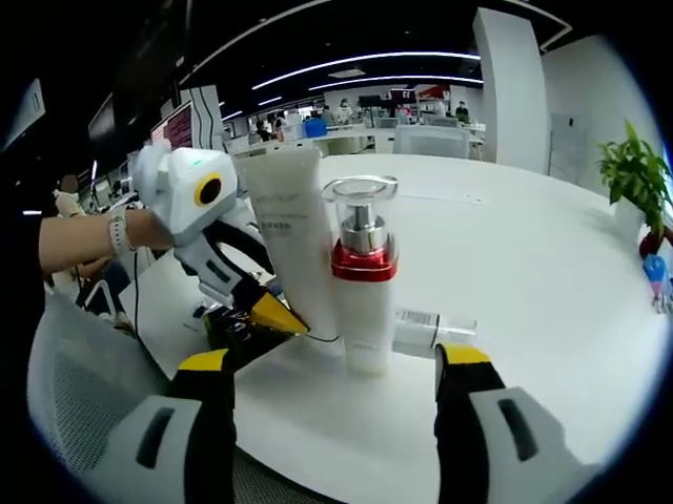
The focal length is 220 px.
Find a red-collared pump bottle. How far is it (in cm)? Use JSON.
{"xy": [365, 242], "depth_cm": 11.4}
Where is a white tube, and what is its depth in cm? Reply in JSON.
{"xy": [281, 179], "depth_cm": 11.7}
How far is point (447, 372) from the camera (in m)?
0.07
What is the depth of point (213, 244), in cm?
17.5
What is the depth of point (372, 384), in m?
0.17
